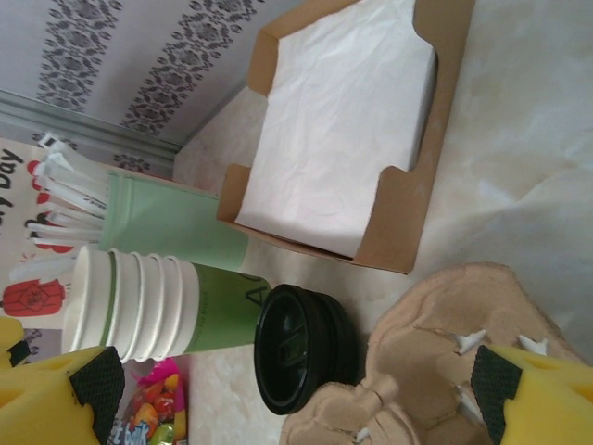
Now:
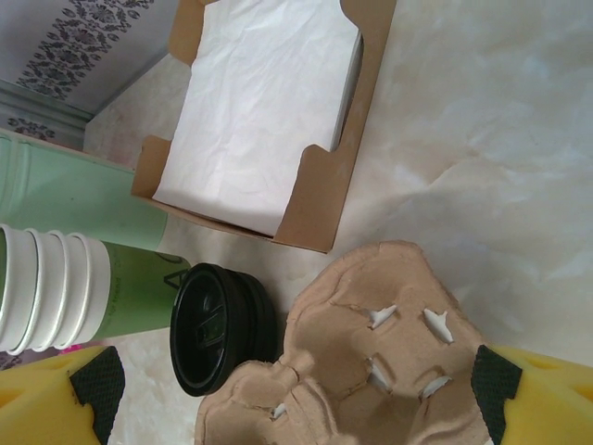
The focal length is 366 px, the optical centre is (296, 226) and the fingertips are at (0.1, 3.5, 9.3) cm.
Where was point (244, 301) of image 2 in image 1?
[325, 322]
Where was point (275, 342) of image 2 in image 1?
[357, 365]
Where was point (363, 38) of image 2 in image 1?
[438, 55]
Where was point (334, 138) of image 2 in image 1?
[412, 158]
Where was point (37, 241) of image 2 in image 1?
[140, 263]
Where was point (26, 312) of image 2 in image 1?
[131, 325]
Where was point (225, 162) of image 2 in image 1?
[302, 186]
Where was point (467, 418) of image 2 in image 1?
out of view
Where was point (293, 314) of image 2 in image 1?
[374, 337]
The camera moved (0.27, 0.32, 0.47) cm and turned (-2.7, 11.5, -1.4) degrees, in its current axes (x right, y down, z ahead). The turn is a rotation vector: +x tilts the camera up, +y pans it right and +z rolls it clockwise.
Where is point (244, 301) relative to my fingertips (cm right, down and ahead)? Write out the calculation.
Match in image 1: (325, 322)
Lens distortion: small
Corrected for the turn = (325, 322) rotated by (2.7, -11.5, 1.4) degrees = (249, 304)
Shift in x = 249 - 244 = 5 px, too small to triangulate
Depth: about 25.1 cm
Right of the camera = (x - centre x) * depth / focal length = (244 - 296) * 25.1 / 366 = -3.6 cm
Down from the camera = (y - centre y) * depth / focal length = (301 - 226) * 25.1 / 366 = 5.1 cm
Offset = (right, down, depth) - fingertips = (-3.6, 5.1, 25.1) - (0.1, 3.5, 9.3) = (-3.7, 1.6, 15.8) cm
Between the fingers? no
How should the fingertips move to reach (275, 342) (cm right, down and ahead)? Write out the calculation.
Match in image 1: (357, 365)
Lens distortion: small
Corrected for the turn = (357, 365) rotated by (2.7, -11.5, 1.4) degrees = (279, 345)
Shift in x = 279 - 275 = 4 px, too small to triangulate
Depth: about 26.5 cm
Right of the camera = (x - centre x) * depth / focal length = (275 - 296) * 26.5 / 366 = -1.5 cm
Down from the camera = (y - centre y) * depth / focal length = (342 - 226) * 26.5 / 366 = 8.4 cm
Offset = (right, down, depth) - fingertips = (-1.5, 8.4, 26.5) - (0.1, 3.5, 9.3) = (-1.6, 4.9, 17.2) cm
Between the fingers? no
